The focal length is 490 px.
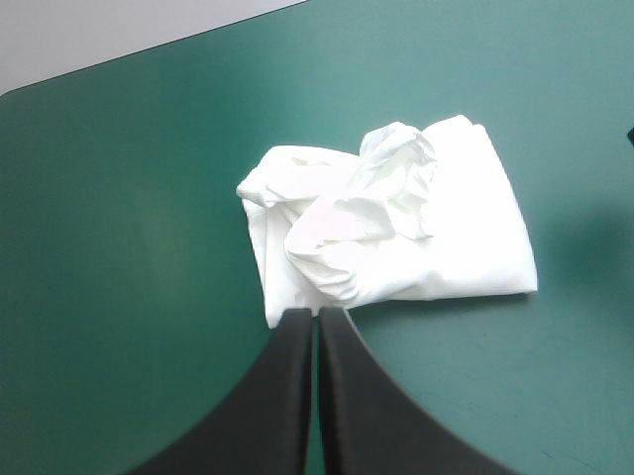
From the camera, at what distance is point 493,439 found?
1.240 feet

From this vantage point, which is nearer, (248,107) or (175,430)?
(175,430)

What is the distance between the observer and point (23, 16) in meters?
0.638

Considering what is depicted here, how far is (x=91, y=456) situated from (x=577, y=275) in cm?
44.7

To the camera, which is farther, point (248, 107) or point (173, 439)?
point (248, 107)

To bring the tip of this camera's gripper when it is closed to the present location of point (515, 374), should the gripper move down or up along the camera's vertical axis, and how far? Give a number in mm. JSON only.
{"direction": "down", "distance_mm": 98}

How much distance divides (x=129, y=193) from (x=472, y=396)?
40.2cm

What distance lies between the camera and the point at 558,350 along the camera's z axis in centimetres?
39.7

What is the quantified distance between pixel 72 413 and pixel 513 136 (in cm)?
49.4

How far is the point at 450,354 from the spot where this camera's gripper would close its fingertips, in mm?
325

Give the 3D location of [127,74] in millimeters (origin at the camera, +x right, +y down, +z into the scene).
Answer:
(-237, -177, 629)

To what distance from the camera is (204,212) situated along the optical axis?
51.9cm

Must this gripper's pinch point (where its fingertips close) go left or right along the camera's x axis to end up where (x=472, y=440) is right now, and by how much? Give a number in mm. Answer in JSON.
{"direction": "right", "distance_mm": 120}

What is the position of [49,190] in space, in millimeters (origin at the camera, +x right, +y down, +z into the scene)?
(-305, -26, 570)

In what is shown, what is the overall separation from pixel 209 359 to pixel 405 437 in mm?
410

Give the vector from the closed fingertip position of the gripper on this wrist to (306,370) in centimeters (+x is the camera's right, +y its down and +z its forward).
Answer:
(-0.3, -0.1, -2.5)

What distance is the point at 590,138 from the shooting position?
474 mm

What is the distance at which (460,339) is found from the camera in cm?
41.6

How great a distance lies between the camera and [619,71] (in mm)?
500

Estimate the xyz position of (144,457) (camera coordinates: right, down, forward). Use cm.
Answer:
(-14.5, 20.9, 42.3)

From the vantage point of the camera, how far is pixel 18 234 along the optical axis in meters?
0.551

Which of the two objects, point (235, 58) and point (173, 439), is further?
point (235, 58)

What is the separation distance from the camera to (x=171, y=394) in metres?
0.442

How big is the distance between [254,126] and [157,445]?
334 mm

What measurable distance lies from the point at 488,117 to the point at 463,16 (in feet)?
0.470
